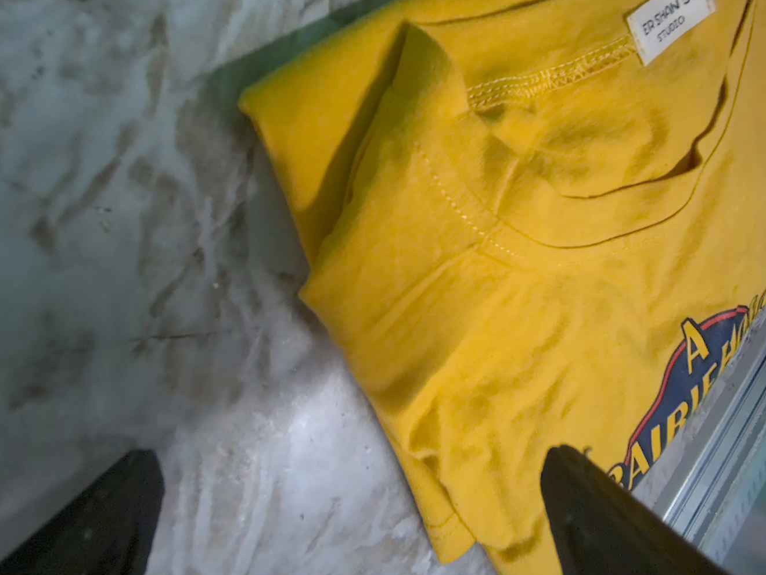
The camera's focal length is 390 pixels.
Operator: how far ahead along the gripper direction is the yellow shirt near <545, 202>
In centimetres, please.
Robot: 5.1 cm
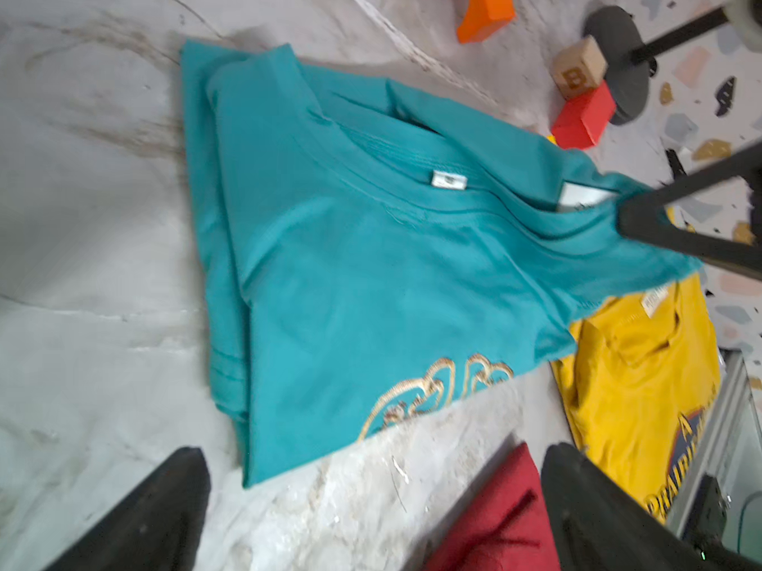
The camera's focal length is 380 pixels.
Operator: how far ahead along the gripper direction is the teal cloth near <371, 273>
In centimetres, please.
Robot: 10.2 cm
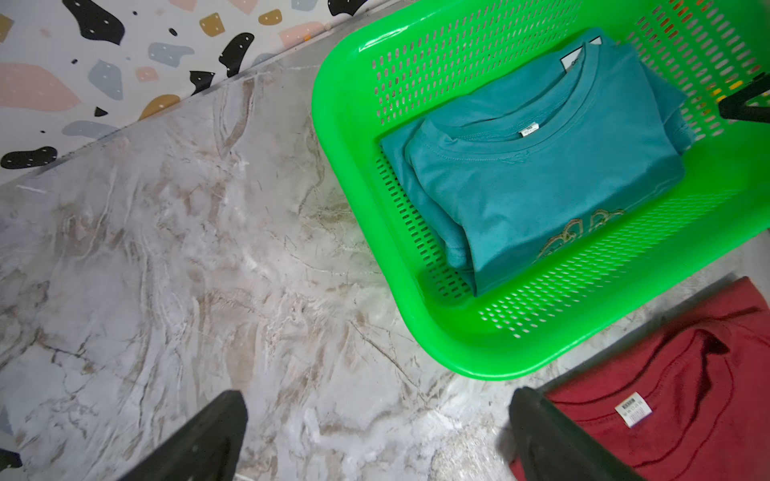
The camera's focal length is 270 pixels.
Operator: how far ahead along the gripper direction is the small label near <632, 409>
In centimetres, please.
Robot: 9.6 cm
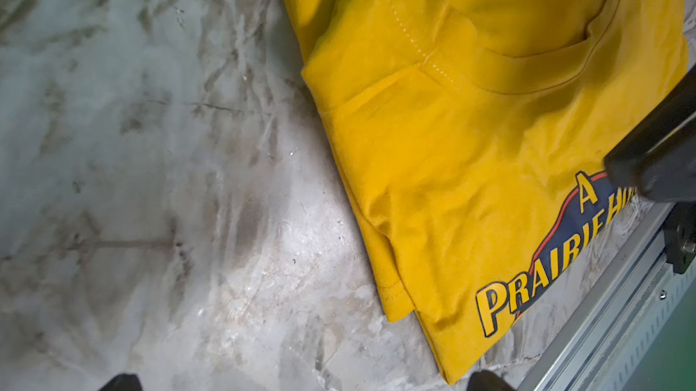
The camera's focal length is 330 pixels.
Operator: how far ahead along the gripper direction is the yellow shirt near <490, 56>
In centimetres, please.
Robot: 11.0 cm
